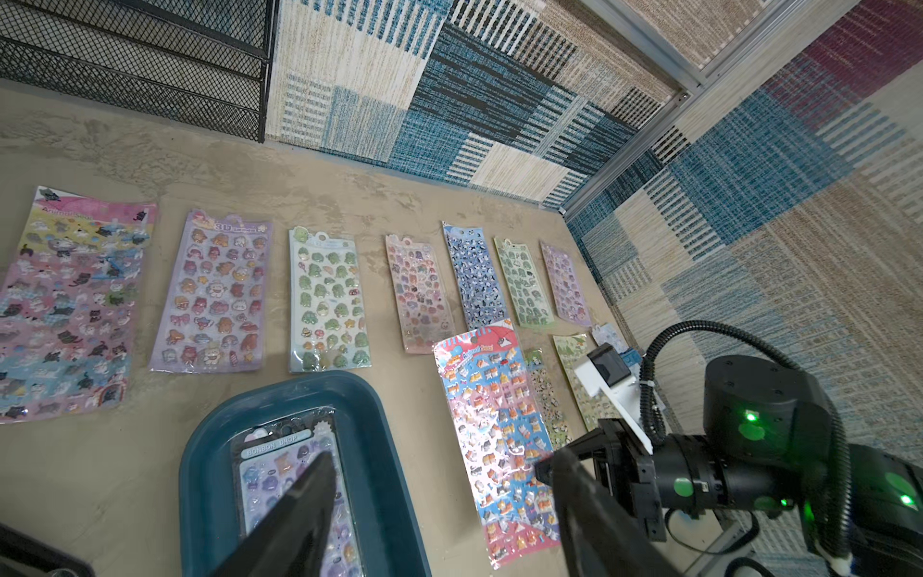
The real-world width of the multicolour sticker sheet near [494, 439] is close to 97 mm.
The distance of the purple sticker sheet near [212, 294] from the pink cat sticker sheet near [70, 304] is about 108 mm.
